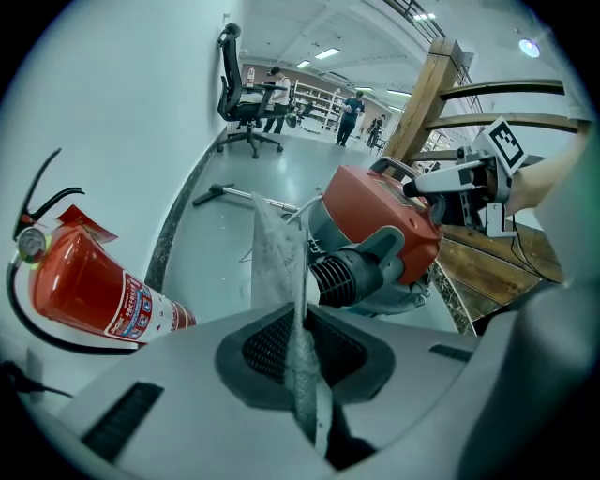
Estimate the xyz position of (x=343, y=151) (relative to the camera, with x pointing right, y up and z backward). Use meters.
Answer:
(0.781, 1.538, -2.230)

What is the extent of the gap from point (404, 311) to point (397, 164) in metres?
0.240

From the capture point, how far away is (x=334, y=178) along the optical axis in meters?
0.205

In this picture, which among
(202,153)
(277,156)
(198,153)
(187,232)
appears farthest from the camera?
(277,156)

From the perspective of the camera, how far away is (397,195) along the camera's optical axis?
7.15 inches

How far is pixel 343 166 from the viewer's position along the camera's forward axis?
0.616 feet

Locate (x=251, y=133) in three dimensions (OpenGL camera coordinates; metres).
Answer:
(-0.483, 1.050, -1.195)

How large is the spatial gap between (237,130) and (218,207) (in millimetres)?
1249

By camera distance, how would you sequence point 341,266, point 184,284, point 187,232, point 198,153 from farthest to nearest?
point 198,153
point 187,232
point 184,284
point 341,266

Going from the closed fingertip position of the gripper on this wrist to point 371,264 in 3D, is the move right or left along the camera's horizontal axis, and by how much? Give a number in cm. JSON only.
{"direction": "right", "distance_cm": 6.7}

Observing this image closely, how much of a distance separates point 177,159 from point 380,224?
2.744 feet

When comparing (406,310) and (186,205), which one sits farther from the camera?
(186,205)

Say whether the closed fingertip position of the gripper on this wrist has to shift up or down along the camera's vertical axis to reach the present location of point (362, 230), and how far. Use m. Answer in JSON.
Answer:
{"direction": "up", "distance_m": 0.062}

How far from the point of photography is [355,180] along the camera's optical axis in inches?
6.44

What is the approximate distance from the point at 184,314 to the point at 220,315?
0.371 ft

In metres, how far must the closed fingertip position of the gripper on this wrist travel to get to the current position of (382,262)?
0.085

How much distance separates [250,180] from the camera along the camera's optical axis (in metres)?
0.904

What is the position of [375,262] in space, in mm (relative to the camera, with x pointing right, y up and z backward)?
(80, -26, -138)

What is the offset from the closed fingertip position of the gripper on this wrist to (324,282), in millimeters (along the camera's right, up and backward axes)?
(15, 13, -13)

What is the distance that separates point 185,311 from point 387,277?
0.487 metres

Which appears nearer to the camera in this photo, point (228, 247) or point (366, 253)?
point (366, 253)

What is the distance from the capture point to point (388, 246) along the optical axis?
0.397 ft

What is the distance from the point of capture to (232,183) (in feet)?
2.750

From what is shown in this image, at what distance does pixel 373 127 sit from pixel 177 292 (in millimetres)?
5661

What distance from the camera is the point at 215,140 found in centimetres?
112.2

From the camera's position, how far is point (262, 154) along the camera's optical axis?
1261 mm

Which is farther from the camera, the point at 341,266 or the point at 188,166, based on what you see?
the point at 188,166
